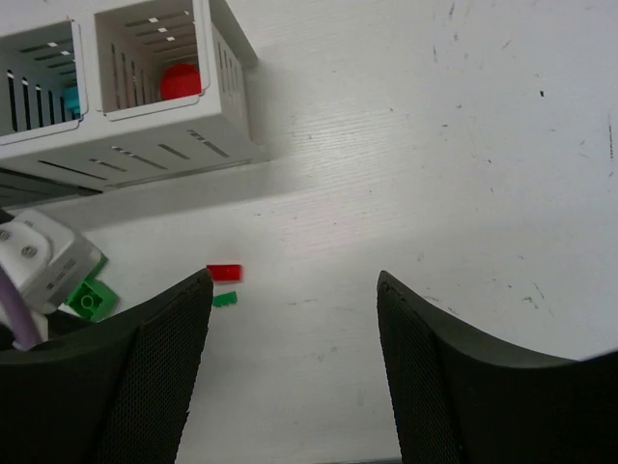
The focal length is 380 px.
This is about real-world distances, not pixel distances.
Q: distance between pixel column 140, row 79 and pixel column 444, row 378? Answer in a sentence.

The estimated distance from pixel column 444, row 378 to pixel column 140, row 79 is 337 millimetres.

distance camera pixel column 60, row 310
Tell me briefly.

The scene depth at pixel column 60, row 310 is 292 millimetres.

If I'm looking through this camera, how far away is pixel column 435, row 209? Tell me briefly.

The scene depth at pixel column 435, row 209 is 353 millimetres.

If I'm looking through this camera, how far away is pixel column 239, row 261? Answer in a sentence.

The distance between the camera and pixel column 239, row 261 comes out to 379 millimetres.

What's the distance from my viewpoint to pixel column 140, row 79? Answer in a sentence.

The z-distance from the camera to pixel column 140, row 79 is 317 millimetres.

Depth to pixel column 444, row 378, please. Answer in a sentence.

Pixel column 444, row 378 lies at roughly 75 millimetres from the camera.

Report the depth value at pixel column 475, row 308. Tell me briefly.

The scene depth at pixel column 475, row 308 is 344 millimetres.

